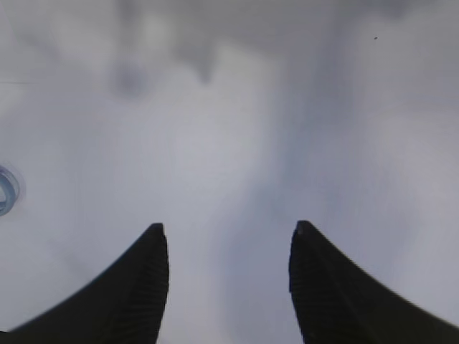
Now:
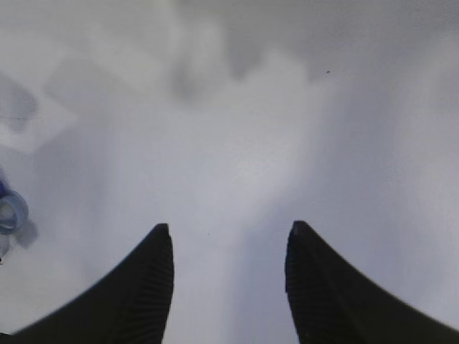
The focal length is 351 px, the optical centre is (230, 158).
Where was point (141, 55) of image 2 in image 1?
[166, 10]
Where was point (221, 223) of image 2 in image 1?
[245, 200]
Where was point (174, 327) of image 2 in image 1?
[187, 310]
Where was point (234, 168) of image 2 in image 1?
[264, 142]
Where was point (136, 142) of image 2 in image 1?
[155, 112]
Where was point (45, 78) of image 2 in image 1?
[46, 34]
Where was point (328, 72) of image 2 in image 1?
[374, 37]
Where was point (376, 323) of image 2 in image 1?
on the gripper
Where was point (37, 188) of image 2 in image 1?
[33, 164]
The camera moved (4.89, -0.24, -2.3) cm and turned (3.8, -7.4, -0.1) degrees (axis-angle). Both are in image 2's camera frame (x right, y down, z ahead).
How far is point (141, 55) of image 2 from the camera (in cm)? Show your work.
In image 1: (166, 10)
Lens distortion: small
Without the rotation = (166, 10) rotated by (-3.8, 7.4, 0.1) degrees = (213, 39)
Disparity in x = 213 − 141 = 72 px
Pixels from centre = 213 − 230 = -17 px
Depth = (focal length × move right − pixels from centre × move ahead) ÷ disparity = (351 × 4.89 − (-17) × (-2.3)) ÷ 72 = (1716.39 − 39.1) ÷ 72 = 1677.29 ÷ 72 = 23.3 cm
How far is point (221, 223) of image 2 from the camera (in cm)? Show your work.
In image 1: (245, 200)
Lens distortion: small
Without the rotation = (245, 200) rotated by (-3.8, 7.4, 0.1) degrees = (291, 225)
Disparity in x = 291 − 221 = 70 px
Pixels from centre = 291 − 230 = 61 px
Depth = (focal length × move right − pixels from centre × move ahead) ÷ disparity = (351 × 4.89 − 61 × (-2.3)) ÷ 70 = (1716.39 − (-140.3)) ÷ 70 = 1856.69 ÷ 70 = 26.5 cm
